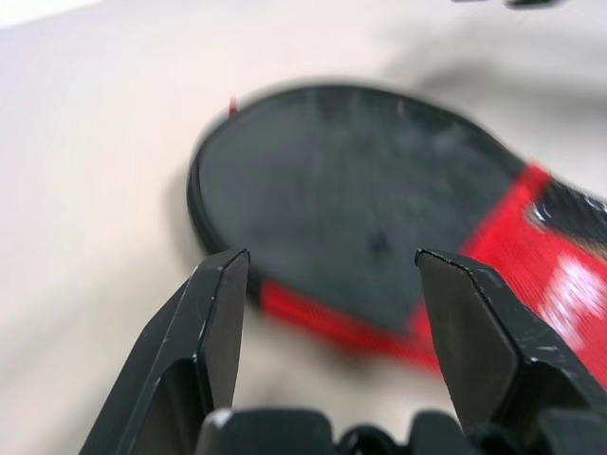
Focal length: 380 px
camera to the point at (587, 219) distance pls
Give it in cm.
17.9 cm, roughly.
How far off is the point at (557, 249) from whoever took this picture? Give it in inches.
Roughly 6.4 in from the viewpoint.
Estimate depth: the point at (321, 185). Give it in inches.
Close to 7.7 in.
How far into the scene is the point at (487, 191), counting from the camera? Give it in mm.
The depth is 194 mm.
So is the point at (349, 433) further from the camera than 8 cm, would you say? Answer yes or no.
no
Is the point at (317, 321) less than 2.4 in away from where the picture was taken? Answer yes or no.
no
